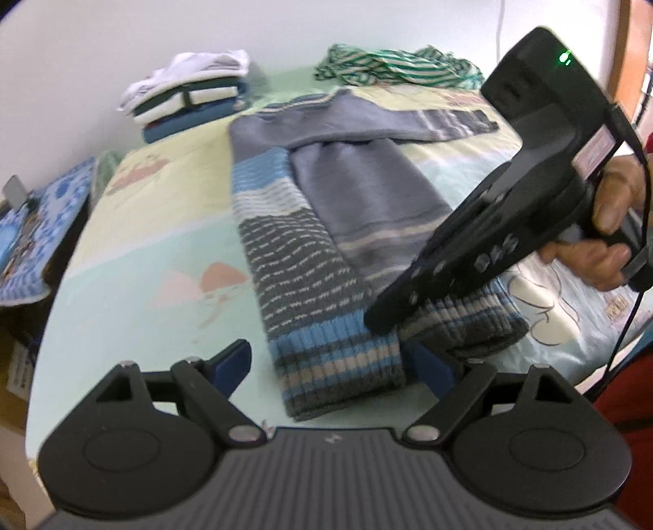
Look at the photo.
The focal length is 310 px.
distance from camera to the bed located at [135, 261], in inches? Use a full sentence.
The depth of the bed located at [135, 261] is 11.2 inches.
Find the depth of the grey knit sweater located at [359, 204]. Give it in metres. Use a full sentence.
From the lens, the grey knit sweater located at [359, 204] is about 0.276 metres away.
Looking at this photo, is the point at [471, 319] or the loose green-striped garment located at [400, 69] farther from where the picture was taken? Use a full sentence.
Measured from the camera, the farther of the point at [471, 319] and the loose green-striped garment located at [400, 69] is the loose green-striped garment located at [400, 69].
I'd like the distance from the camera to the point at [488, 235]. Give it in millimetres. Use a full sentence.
The point at [488, 235] is at a depth of 107 millimetres.
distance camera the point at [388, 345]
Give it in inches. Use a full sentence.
Relative to the camera, the point at [388, 345] sits at a depth of 7.0 inches.
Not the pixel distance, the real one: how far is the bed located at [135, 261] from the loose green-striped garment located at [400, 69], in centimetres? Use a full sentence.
Taking depth into account, the bed located at [135, 261] and the loose green-striped garment located at [400, 69] are 59.5 centimetres apart.
